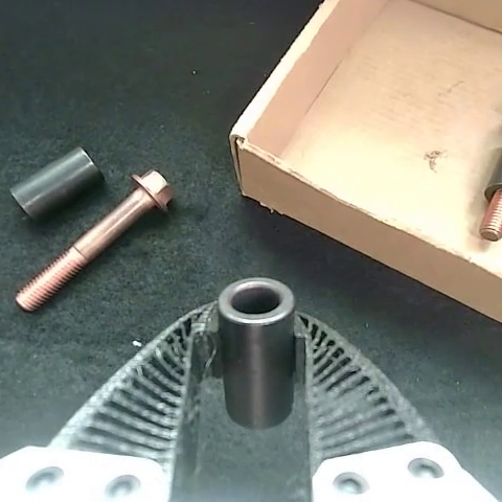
Give the 3D distance separating the dark sleeve at (255,350) and the cardboard box at (386,235). Report lengths in centimeters.
7.9
How wide is the dark sleeve at (255,350), so I know how far to open the claw? Report lengths in centimeters.
1.9
Roughly how long would you say the dark sleeve at (255,350) is? Report lengths in centimeters.
4.0
Please report the distance between the lens and the cardboard box at (386,235). Report lengths in centimeters.
17.1
